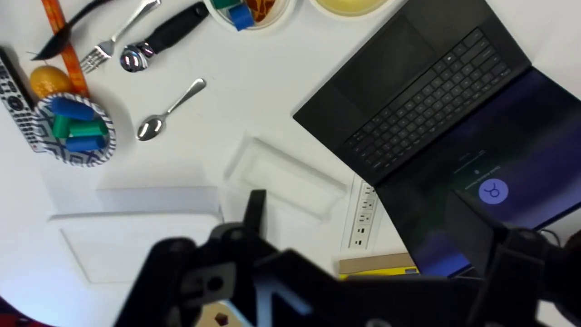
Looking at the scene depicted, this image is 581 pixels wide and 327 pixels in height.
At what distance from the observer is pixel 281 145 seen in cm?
64.4

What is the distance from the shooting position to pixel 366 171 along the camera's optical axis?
2.153 feet

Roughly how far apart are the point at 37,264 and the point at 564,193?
3.703 ft

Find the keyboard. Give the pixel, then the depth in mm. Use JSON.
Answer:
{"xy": [429, 100], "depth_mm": 570}

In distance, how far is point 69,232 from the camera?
78.0cm

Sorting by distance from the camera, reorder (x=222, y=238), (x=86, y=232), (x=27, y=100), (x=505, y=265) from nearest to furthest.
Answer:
1. (x=505, y=265)
2. (x=222, y=238)
3. (x=27, y=100)
4. (x=86, y=232)

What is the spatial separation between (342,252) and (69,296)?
0.78 m

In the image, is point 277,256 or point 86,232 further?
point 86,232

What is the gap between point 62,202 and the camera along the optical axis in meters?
0.75

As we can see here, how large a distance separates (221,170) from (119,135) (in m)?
0.21

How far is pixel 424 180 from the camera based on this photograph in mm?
582

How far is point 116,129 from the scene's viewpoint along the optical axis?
0.64 metres

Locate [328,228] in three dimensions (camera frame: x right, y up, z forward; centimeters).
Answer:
(7.9, -14.3, 74.9)

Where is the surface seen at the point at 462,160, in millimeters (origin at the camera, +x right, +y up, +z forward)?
(278, 8, 547)

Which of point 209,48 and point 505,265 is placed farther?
point 209,48

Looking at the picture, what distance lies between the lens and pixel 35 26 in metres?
0.55

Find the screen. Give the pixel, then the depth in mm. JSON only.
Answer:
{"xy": [472, 181], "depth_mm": 522}

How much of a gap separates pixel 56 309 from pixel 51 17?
84.4cm

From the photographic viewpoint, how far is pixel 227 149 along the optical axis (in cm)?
65.4
